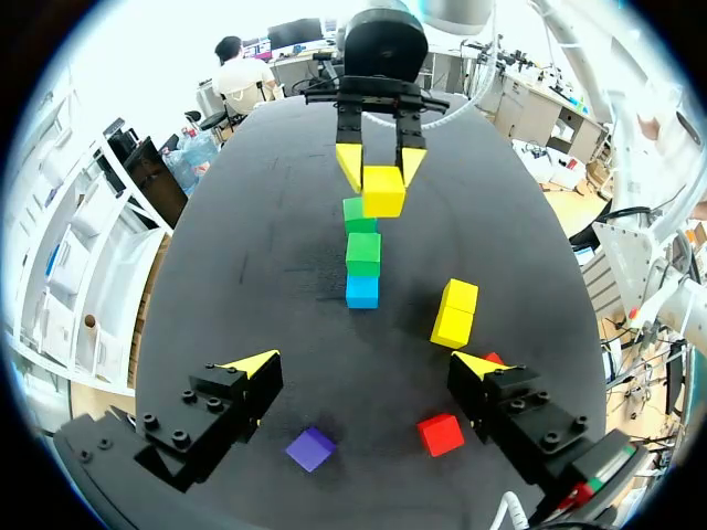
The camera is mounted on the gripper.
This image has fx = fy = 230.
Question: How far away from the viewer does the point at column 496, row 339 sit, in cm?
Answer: 21.7

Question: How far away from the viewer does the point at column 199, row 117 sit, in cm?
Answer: 133.9

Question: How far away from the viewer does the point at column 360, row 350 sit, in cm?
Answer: 22.1

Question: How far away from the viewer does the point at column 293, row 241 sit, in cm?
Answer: 28.7

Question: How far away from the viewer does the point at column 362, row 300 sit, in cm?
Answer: 22.2

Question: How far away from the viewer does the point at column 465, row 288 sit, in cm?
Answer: 21.6

